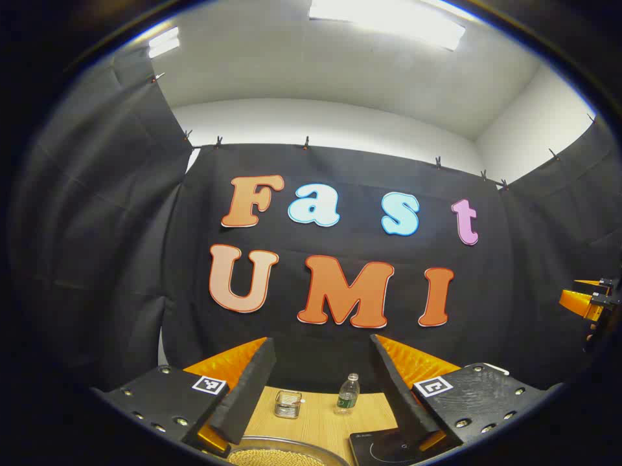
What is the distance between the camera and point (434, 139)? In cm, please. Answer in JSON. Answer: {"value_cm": 210.0}
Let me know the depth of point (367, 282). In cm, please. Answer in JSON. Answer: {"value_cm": 81.2}
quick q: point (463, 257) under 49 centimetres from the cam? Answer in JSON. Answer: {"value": false}
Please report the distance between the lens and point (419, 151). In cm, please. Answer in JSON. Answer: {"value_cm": 202.0}
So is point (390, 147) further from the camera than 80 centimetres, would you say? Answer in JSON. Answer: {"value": true}
